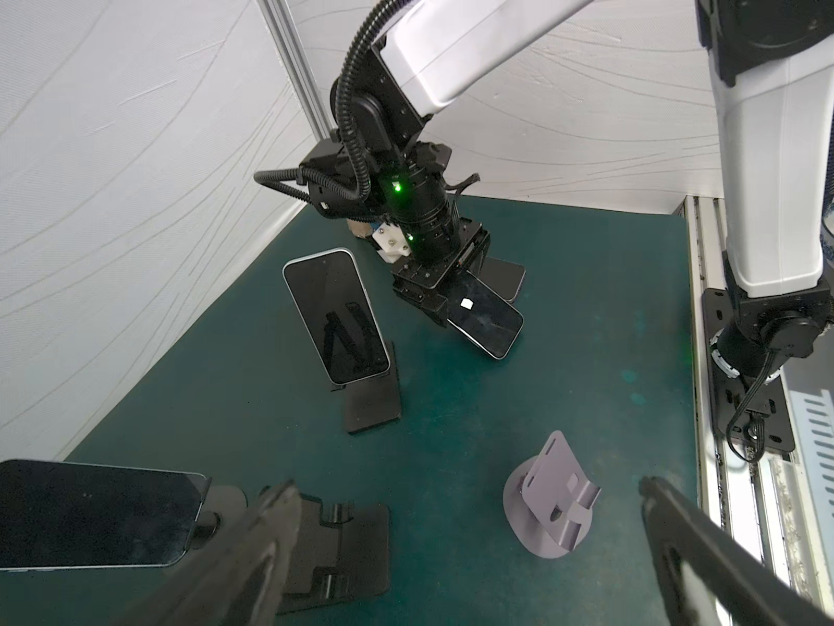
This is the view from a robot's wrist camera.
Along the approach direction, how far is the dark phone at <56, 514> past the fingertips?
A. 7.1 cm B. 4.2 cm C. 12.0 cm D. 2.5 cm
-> C
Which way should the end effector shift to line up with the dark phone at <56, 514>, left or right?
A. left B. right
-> A
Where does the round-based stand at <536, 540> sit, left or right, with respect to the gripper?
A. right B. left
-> A
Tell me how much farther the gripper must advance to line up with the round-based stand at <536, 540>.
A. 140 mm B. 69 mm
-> A
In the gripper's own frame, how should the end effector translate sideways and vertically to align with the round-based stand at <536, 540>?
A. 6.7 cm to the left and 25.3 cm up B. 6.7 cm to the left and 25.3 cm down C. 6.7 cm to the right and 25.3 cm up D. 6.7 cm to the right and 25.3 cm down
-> D
